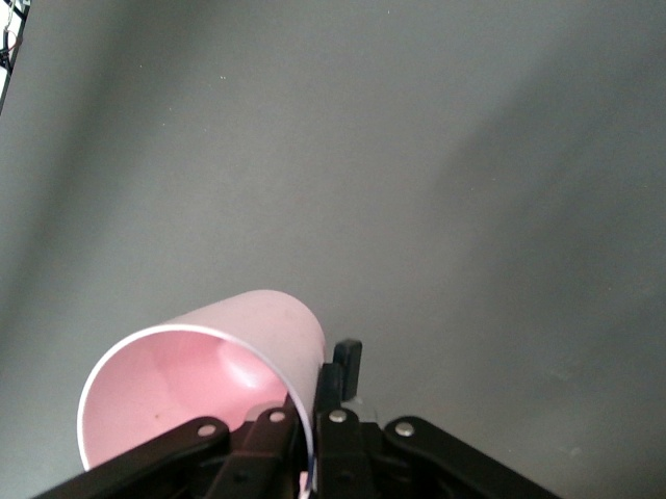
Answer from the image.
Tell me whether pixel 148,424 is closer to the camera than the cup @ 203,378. yes
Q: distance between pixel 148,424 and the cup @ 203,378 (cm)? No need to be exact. 4cm
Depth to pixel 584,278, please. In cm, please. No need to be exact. 51cm
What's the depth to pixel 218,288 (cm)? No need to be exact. 61cm
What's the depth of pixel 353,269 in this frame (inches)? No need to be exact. 22in
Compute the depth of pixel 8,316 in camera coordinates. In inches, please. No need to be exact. 27in
